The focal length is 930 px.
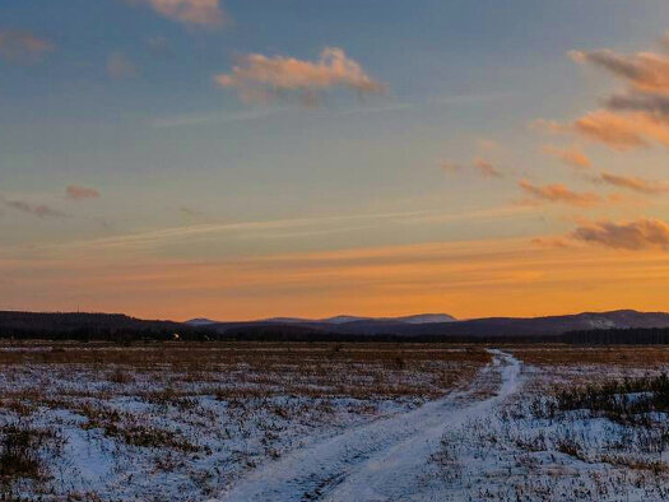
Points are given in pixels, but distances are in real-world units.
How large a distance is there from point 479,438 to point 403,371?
110 ft

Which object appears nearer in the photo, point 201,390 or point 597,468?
point 597,468

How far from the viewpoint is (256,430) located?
26.6 meters

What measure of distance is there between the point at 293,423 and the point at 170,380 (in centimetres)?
1841

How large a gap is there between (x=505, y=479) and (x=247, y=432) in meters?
9.67

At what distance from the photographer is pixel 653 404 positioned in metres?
30.9

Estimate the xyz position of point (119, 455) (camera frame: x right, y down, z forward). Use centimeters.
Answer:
(-440, 426, 2114)

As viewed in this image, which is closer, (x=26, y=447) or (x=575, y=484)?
(x=575, y=484)

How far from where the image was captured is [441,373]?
58.0 meters

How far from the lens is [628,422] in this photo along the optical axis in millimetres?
26895

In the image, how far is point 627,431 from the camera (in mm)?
25375

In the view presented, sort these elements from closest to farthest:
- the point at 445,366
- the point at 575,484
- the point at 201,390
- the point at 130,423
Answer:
the point at 575,484 < the point at 130,423 < the point at 201,390 < the point at 445,366

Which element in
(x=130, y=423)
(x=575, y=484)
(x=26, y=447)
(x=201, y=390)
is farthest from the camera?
(x=201, y=390)

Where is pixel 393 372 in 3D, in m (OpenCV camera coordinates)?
(3.62, 7.12, 55.73)

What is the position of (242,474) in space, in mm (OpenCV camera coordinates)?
(-1753, 4512, 19986)

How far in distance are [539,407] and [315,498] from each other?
16.9 m

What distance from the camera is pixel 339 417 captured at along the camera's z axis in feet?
101

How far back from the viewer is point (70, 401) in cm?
3105

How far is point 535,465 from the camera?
19537 mm

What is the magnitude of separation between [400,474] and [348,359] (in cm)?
5352

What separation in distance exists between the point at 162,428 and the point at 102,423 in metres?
1.46

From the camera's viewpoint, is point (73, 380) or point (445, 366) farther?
point (445, 366)

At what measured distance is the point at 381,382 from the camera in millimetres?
46603
